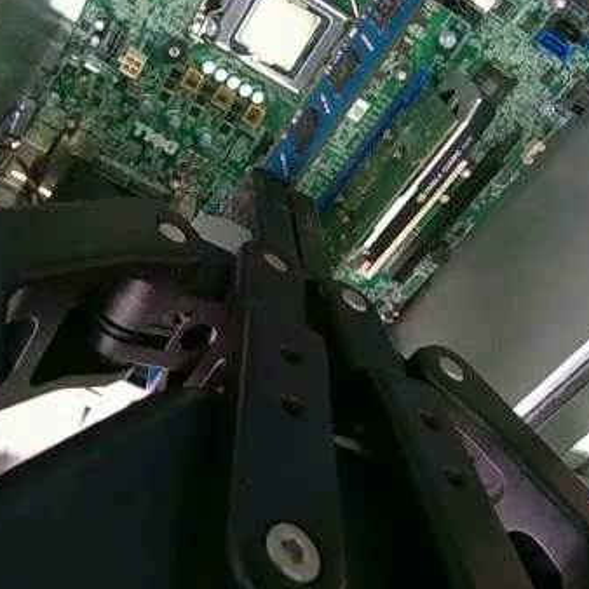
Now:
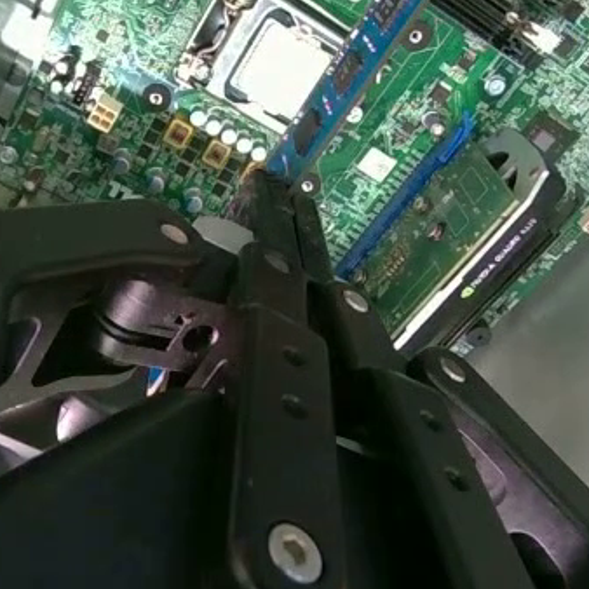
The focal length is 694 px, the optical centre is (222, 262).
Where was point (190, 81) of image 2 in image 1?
[202, 36]
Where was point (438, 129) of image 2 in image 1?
[402, 76]
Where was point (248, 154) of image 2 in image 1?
[249, 98]
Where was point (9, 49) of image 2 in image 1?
[55, 12]
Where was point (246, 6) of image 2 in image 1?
out of view
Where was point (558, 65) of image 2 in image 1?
[498, 23]
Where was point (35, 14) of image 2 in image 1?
out of view
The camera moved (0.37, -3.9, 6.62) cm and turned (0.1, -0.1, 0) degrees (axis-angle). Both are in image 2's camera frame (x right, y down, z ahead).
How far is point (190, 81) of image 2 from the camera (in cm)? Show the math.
Same point in image 1: (202, 36)
Lens distortion: small
Without the rotation = (202, 36) rotated by (-0.1, 0.1, 0) degrees = (203, 37)
Parallax in y = 37 − 81 = -44 px
Pixels from centre = 37 − 262 = -225 px
Depth = (focal length × move down − pixels from centre × move ahead) ÷ parallax = (694 × (-3.9) − (-225) × 6.62) ÷ (-44) = (-2706.6 − (-1489.5)) ÷ (-44) = -1217.1 ÷ (-44) = 27.7 cm
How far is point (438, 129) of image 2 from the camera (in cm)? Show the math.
Same point in image 1: (402, 76)
Lens distortion: small
Without the rotation = (402, 76) rotated by (-0.1, 0.1, 0) degrees = (403, 77)
Parallax in y = 77 − 129 = -52 px
Pixels from centre = 77 − 262 = -185 px
Depth = (focal length × move down − pixels from centre × move ahead) ÷ parallax = (694 × (-3.9) − (-185) × 6.62) ÷ (-52) = (-2706.6 − (-1224.7)) ÷ (-52) = -1481.9 ÷ (-52) = 28.5 cm
